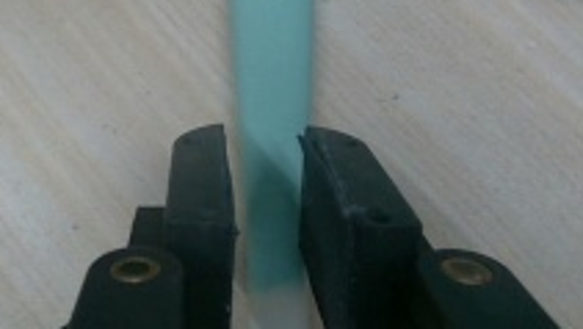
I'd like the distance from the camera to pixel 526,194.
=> 0.125 meters
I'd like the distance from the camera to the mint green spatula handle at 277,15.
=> 0.122 meters
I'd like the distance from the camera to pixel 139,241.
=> 0.077 meters
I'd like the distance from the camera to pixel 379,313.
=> 0.077 meters
